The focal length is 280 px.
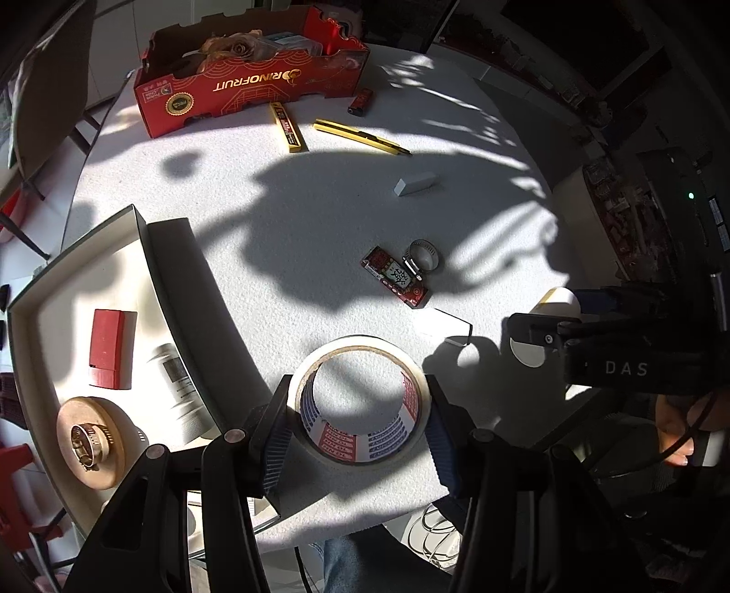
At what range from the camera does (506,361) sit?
27.8cm

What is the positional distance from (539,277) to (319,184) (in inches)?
12.10

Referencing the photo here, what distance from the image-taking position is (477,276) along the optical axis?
29.3 cm

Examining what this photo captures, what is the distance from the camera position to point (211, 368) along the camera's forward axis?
7.82 inches

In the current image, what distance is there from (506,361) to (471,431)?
0.242 metres

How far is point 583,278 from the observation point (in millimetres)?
372

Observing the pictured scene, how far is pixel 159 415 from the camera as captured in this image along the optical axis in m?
0.171

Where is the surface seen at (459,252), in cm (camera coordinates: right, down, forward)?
(11.3, -6.5, 29.3)

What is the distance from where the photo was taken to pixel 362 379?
0.231 metres

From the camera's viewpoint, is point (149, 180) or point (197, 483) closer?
point (197, 483)

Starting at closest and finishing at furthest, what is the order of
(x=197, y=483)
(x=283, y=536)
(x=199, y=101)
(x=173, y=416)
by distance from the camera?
(x=197, y=483), (x=173, y=416), (x=283, y=536), (x=199, y=101)

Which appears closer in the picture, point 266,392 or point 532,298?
point 266,392

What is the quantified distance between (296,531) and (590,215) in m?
1.527

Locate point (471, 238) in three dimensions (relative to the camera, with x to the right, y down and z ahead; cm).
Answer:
(13.4, -8.5, 30.4)

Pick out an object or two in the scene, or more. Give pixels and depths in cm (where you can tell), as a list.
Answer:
- red pack (397, 276): 25.2 cm
- red box (109, 349)
- hose clamp (89, 442)

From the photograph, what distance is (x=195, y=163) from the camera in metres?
0.235

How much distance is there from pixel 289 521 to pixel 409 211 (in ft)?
1.063

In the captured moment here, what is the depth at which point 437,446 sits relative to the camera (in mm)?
81
